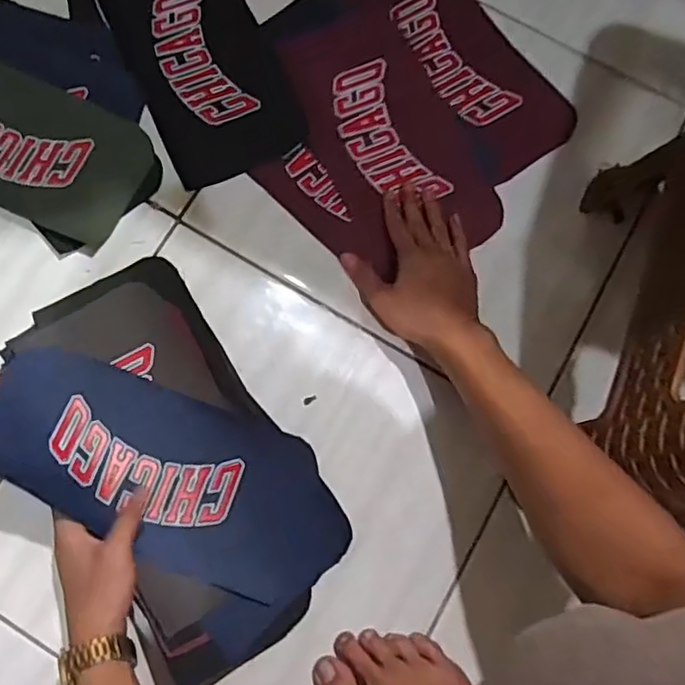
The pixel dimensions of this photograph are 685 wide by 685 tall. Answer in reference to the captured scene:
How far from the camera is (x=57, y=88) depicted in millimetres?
612

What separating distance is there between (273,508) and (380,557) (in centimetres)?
10.9

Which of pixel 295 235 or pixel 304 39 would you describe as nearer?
pixel 295 235

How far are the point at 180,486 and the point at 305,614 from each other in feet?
0.512

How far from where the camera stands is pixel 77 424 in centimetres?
51.3

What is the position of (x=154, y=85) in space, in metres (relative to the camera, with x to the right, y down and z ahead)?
(-0.203, -0.274, 0.635)

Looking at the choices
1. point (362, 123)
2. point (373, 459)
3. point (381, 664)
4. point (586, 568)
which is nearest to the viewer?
point (586, 568)

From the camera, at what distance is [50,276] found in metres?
0.564

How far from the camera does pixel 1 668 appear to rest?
1.560 ft

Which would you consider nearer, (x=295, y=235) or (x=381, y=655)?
(x=381, y=655)

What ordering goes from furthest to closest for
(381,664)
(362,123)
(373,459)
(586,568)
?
(362,123) → (373,459) → (381,664) → (586,568)

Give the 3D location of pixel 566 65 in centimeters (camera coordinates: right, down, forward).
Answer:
(23.4, -30.3, 74.2)

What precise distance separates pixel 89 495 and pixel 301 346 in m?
0.237

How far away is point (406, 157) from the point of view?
67.1cm

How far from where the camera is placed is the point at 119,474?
20.25 inches

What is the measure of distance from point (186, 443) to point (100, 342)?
0.123 metres

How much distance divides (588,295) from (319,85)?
34.9 centimetres

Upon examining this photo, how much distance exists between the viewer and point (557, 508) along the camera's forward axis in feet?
1.458

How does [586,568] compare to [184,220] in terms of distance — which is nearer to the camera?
[586,568]

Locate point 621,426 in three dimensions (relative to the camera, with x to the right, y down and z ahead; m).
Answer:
(0.196, 0.062, 0.498)

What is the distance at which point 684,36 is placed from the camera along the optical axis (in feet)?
2.574

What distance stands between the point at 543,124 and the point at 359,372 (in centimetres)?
33.9

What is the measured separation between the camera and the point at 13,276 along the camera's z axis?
55.6cm
